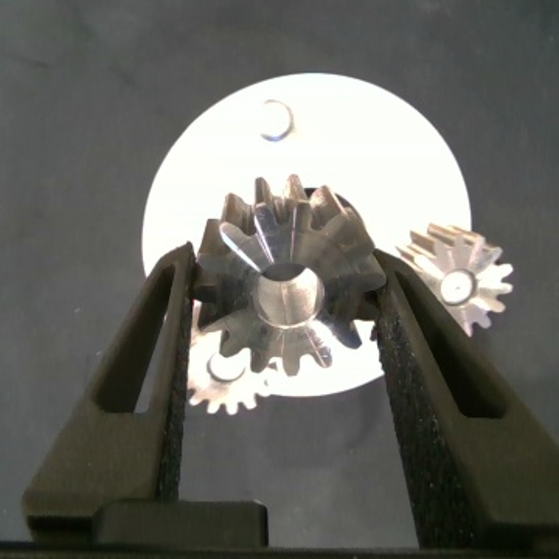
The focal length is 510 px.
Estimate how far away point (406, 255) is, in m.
0.207
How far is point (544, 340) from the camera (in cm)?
23.5
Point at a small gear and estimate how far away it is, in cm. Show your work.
Location: (451, 255)
Edge pixels: (429, 225), (499, 311)
Apparent size = √((499 - 429)² + (311 - 225)²) = 111 px
True size ≈ 4.2 cm
Depth = focal length × true size / apparent size = 510 × 4.2 / 111 = 19.3 cm
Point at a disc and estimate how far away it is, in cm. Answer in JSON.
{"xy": [320, 126], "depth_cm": 20.1}
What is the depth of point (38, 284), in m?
0.217
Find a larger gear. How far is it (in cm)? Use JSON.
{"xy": [286, 250], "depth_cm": 10.4}
